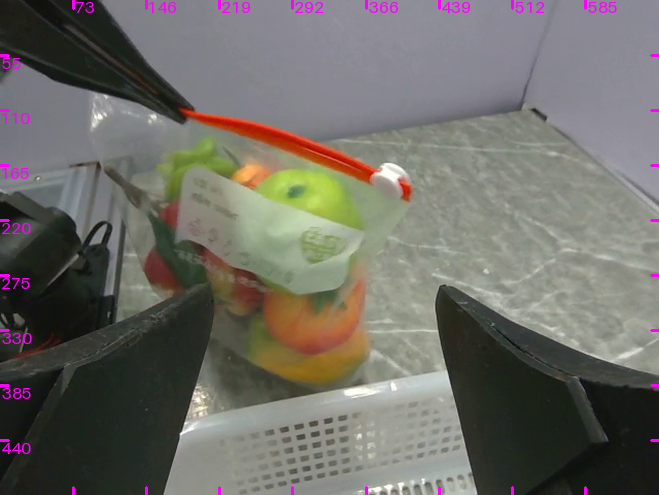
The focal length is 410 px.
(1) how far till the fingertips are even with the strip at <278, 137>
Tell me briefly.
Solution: 99 mm from the fingertips.
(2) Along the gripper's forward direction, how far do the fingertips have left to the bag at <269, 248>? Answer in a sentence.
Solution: I'd say 67 mm.
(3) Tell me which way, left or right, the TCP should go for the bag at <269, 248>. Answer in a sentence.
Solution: The answer is left.
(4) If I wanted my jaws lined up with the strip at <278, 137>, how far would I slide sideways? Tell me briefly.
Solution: Best guess: 26 mm left.
